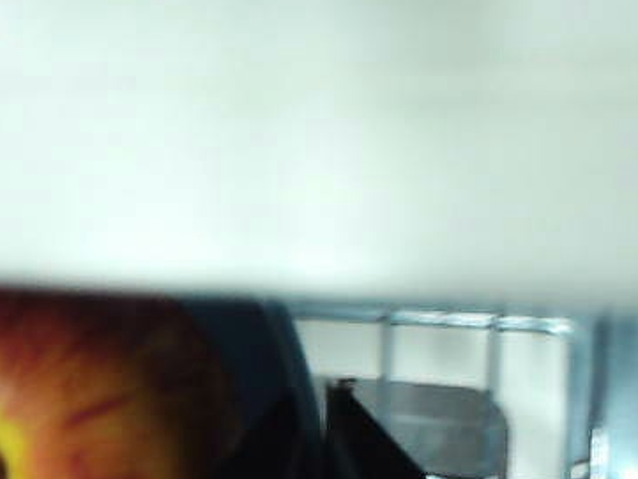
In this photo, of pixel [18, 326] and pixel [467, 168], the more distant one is pixel [18, 326].
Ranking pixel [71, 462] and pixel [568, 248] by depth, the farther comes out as pixel [71, 462].
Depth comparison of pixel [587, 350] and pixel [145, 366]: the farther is pixel [587, 350].
